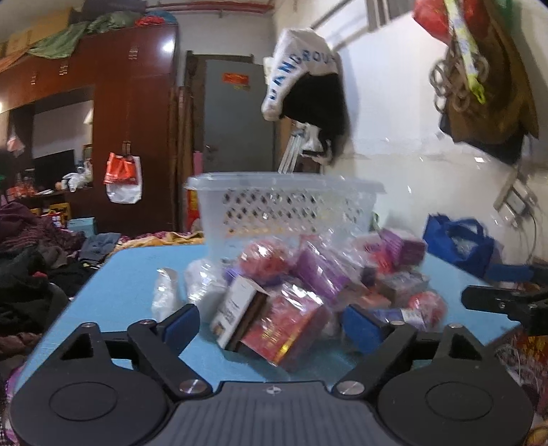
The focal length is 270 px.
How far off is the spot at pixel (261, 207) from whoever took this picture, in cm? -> About 34.4 cm
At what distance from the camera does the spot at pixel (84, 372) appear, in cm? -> About 5.2 cm
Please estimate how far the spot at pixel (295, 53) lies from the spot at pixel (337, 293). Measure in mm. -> About 1412 mm
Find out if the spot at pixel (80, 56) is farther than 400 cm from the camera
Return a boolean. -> False
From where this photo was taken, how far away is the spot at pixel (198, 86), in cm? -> About 251.1 cm
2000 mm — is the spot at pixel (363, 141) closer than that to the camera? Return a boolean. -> True
